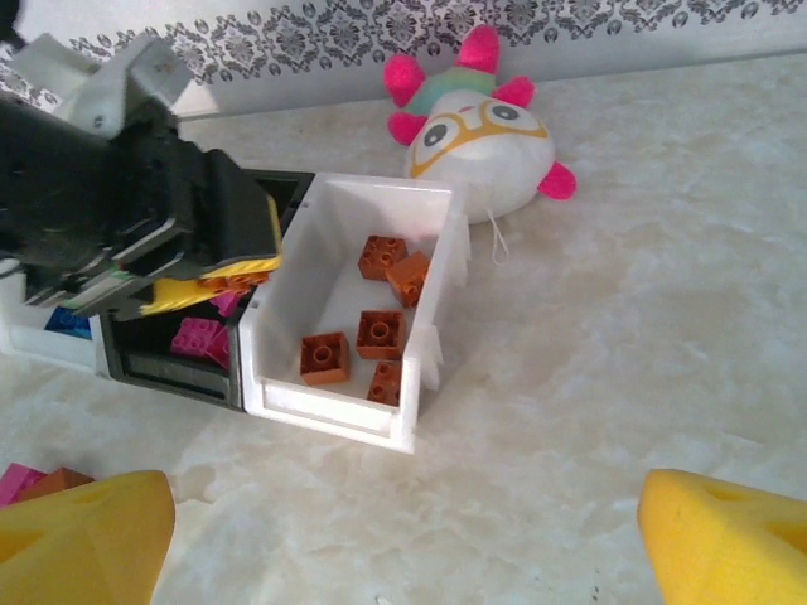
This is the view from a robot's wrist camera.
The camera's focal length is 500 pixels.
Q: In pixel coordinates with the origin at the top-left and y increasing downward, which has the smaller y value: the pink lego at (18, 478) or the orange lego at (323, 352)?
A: the orange lego
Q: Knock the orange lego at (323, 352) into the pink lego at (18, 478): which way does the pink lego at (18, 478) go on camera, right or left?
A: left
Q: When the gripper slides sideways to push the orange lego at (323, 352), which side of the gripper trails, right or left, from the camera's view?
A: right
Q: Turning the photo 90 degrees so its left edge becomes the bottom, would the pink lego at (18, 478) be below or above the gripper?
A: below
